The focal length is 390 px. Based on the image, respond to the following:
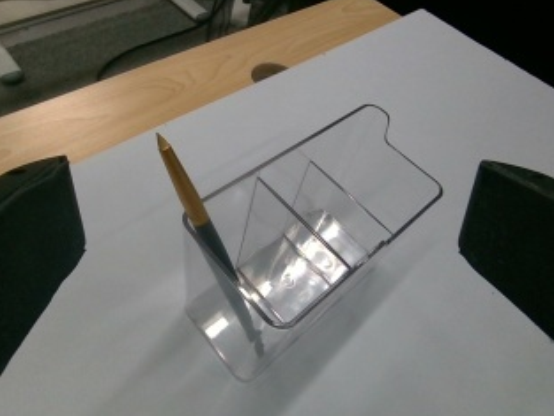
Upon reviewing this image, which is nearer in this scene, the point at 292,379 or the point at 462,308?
the point at 292,379

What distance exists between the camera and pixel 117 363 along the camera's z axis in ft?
0.676

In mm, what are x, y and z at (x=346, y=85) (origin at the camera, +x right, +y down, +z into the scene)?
(68, -121, 387)

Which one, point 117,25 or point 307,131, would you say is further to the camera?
point 117,25

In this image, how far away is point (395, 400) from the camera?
22.5cm

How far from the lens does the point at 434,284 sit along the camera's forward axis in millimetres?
275

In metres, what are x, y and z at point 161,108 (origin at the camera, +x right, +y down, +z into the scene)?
(-0.108, -0.093, 0.353)

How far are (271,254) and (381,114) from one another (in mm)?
98

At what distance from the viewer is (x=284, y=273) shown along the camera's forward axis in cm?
23.7

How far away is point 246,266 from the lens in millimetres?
238

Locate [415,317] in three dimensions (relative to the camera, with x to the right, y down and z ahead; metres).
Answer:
(0.090, 0.072, 0.257)

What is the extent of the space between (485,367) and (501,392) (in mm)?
15

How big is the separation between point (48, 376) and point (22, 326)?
16.7 cm

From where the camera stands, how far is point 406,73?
41.6 centimetres

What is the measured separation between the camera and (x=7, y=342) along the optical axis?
0.198 feet

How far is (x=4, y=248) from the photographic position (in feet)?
0.198

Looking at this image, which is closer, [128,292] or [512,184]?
[512,184]

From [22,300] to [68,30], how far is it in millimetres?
1658

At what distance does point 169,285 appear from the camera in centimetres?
23.7

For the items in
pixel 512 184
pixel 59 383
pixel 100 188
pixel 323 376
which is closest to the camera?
pixel 512 184

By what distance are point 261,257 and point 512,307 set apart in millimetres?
182

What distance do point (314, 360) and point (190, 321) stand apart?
7.7 centimetres

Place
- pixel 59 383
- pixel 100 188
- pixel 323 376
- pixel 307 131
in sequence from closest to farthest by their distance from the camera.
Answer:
pixel 59 383 → pixel 323 376 → pixel 100 188 → pixel 307 131
